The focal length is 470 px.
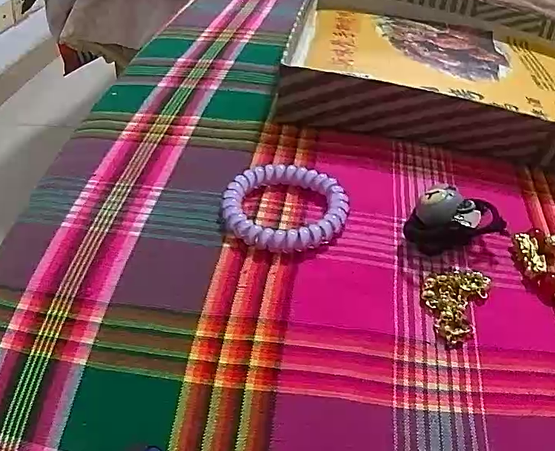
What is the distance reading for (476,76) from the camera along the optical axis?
31.6 centimetres

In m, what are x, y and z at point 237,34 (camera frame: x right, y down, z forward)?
(-0.036, -0.151, 0.350)

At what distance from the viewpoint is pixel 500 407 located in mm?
140

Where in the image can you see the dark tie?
(443, 227)

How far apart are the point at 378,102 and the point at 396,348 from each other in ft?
0.437

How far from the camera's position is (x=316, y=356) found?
15.4 cm

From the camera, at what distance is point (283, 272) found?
0.181 m

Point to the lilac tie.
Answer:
[283, 207]

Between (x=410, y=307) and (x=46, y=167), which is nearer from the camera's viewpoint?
(x=410, y=307)

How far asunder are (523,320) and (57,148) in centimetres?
117.5

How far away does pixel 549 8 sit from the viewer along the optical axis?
2.470 feet

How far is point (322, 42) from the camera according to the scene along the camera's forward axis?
34.0cm

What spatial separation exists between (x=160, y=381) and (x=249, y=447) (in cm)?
3.7

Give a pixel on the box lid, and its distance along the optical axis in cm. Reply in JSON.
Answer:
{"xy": [486, 126], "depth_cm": 23.1}

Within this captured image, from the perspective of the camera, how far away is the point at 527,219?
212 millimetres

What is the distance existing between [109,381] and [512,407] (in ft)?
0.459

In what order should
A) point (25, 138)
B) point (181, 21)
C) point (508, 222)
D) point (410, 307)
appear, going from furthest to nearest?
point (25, 138), point (181, 21), point (508, 222), point (410, 307)

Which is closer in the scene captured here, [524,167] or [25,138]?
[524,167]

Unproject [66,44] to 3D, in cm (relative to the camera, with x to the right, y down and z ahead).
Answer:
(-38.6, -33.2, 74.0)

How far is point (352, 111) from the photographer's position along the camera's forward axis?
0.794 ft
